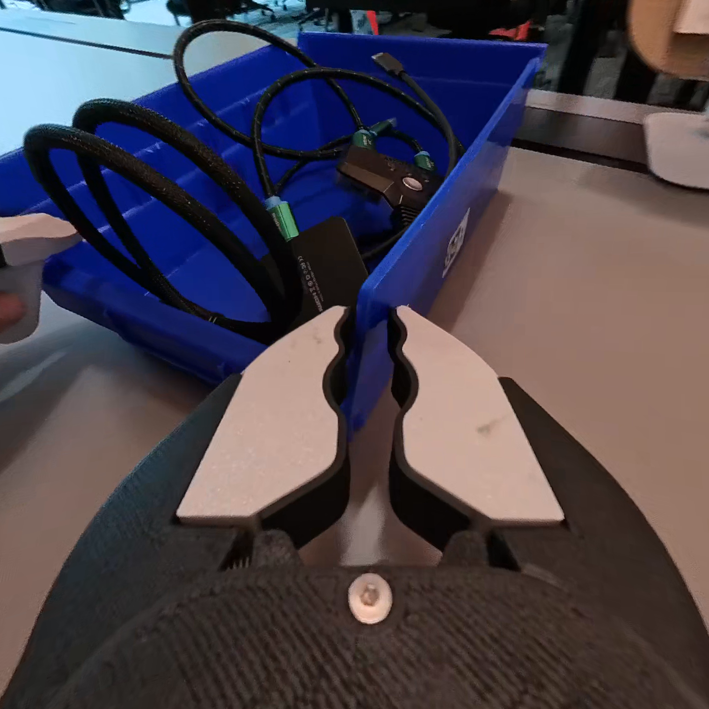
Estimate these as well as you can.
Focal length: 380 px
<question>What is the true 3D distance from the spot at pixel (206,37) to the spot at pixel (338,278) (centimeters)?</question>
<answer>78.0 cm</answer>
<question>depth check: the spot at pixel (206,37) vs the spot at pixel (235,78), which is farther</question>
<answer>the spot at pixel (206,37)</answer>
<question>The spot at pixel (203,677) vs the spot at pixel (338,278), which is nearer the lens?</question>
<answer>the spot at pixel (203,677)</answer>
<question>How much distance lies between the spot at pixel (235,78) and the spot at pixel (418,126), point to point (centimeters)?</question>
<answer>14.9 cm</answer>
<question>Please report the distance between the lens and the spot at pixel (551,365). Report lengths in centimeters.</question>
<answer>20.8 cm</answer>
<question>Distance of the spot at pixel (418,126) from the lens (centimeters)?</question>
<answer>30.8 cm</answer>
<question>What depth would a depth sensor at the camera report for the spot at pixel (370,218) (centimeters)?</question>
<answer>29.1 cm</answer>
